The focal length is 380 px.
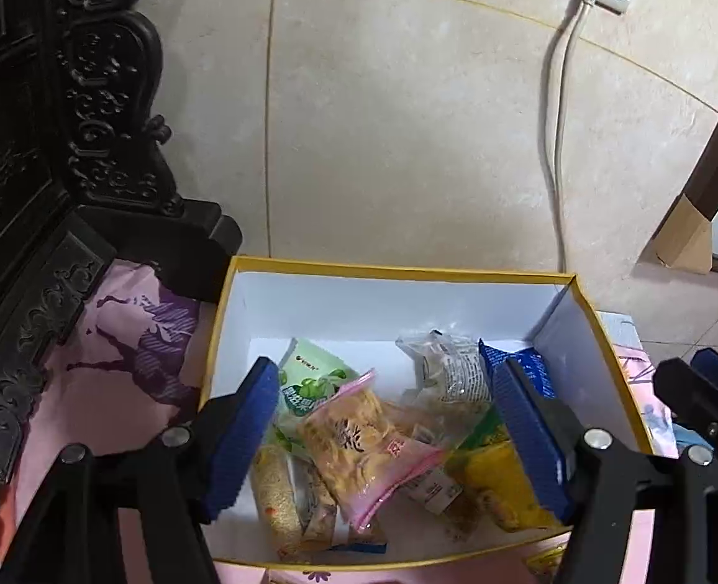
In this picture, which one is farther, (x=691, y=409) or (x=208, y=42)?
(x=208, y=42)

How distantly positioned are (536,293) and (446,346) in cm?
10.2

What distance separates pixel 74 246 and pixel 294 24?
31.0 cm

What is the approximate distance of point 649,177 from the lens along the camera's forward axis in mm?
317

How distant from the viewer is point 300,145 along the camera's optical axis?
35.2 cm

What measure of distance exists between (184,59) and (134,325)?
0.917 ft

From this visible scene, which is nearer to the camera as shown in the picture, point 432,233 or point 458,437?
point 458,437

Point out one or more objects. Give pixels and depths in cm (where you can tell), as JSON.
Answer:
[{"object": "pink-edged packet", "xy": [367, 446], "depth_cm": 25.3}, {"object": "box", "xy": [404, 272], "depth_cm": 31.6}, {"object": "clear packet", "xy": [448, 365]}, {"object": "pink cloth", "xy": [94, 396], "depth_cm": 30.9}]

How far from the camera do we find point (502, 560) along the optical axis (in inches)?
10.16

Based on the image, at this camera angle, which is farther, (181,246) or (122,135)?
(181,246)

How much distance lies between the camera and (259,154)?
362mm

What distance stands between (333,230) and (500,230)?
188 millimetres

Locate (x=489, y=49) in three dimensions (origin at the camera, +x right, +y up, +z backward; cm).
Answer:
(10.7, 20.2, -25.9)

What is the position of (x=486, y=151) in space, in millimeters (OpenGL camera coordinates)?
(121, 134, -333)

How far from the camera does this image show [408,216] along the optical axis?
40.2 centimetres

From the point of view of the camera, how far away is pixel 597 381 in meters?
0.29

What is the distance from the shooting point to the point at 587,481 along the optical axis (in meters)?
0.06

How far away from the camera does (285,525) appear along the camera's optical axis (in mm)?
247
